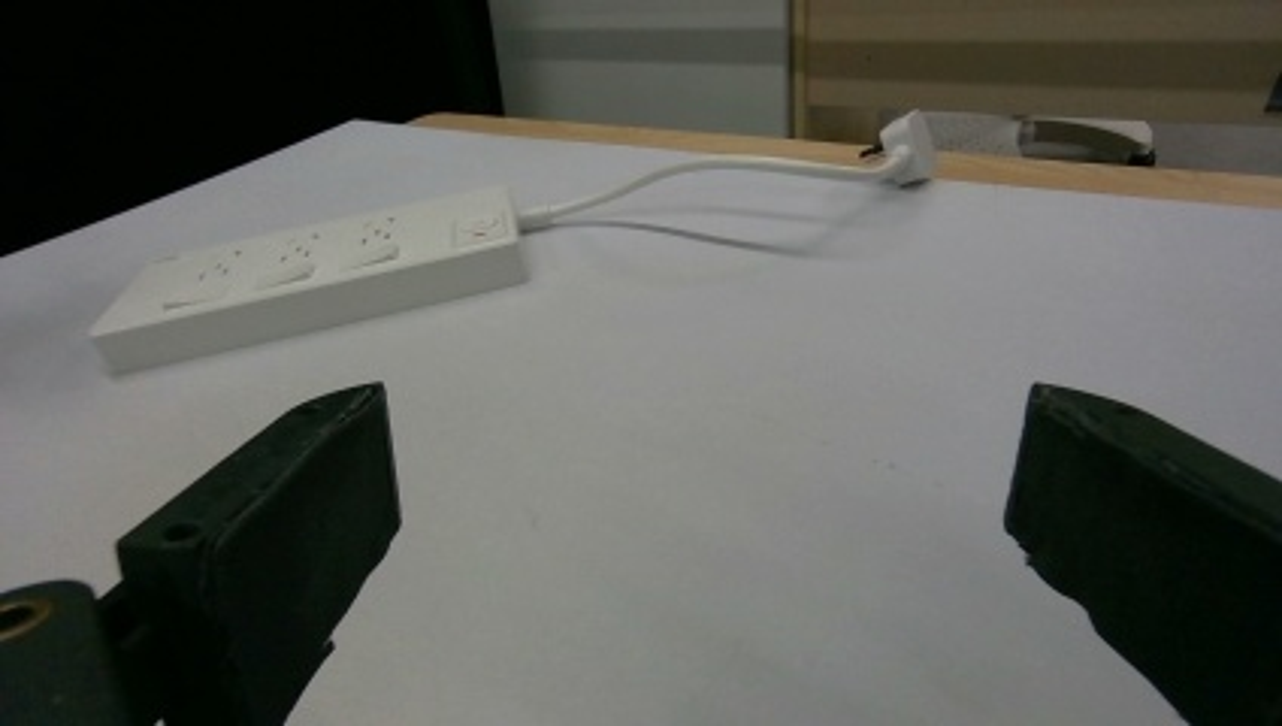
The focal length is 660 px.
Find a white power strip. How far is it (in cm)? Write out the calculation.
Position in the image: (264, 288)
Endpoints: (92, 326), (517, 232)
Span in the image = √((517 − 92)² + (326 − 232)²) = 435 px
Physical span ≈ 21.4 cm
Distance = focal length × physical span / span in the image = 660 × 21.4 / 435 = 32.5 cm
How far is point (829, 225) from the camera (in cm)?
35.2
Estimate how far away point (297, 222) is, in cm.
46.7
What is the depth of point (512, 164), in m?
0.498
